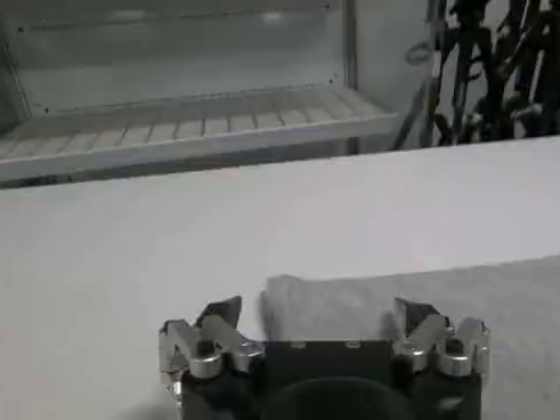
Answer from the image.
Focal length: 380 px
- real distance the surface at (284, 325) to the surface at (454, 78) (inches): 39.3
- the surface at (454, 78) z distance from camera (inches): 39.5
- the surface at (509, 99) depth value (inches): 37.6
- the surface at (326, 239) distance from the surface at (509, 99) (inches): 35.5
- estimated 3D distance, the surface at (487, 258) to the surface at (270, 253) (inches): 6.6
